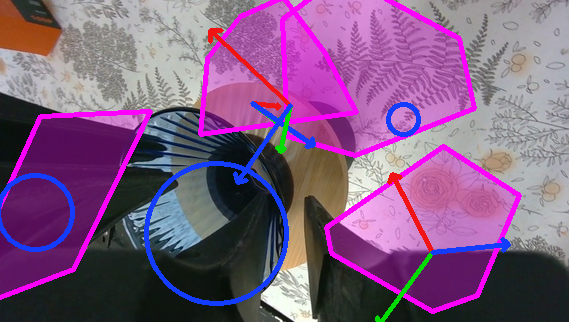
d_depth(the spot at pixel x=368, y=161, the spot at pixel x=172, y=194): 12 centimeters
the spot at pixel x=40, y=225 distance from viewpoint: 12 centimeters
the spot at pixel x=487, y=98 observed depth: 24 centimeters
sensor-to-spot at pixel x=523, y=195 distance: 25 centimeters
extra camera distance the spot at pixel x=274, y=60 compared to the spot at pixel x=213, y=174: 12 centimeters
